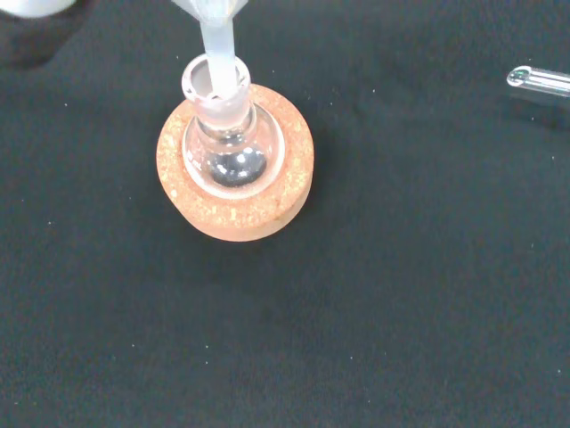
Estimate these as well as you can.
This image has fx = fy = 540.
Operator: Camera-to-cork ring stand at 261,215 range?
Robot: 262 millimetres.
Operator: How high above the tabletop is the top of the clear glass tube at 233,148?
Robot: 95 millimetres.
